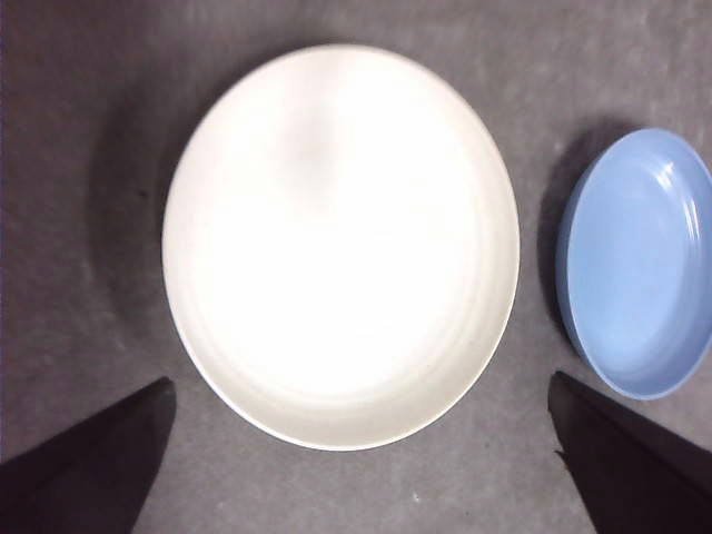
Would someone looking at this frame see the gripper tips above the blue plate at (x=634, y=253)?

Nope.

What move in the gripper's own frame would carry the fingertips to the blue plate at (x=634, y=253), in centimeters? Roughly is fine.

You'd move 21 centimetres right, 6 centimetres down and 27 centimetres forward.

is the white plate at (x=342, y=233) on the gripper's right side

Nope.

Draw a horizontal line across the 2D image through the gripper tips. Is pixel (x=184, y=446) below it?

Yep.

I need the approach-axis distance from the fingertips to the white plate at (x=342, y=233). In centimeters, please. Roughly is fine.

16 centimetres.

